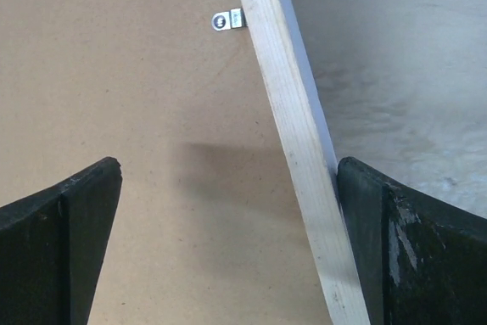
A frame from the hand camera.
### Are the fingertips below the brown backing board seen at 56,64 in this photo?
Yes.

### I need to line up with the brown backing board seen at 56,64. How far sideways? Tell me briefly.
It's 4.0 inches left.

